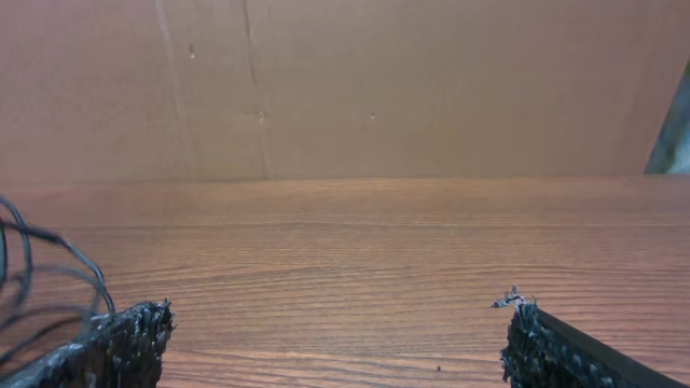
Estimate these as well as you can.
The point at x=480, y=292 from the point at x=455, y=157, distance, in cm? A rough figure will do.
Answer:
about 31 centimetres
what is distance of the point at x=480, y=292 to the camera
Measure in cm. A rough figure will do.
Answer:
about 36 centimetres
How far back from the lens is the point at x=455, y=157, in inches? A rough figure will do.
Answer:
about 24 inches
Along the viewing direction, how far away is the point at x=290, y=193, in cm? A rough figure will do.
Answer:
about 59 centimetres
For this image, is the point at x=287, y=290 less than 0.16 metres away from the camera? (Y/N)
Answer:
N
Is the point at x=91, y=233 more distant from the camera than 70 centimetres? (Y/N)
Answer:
N
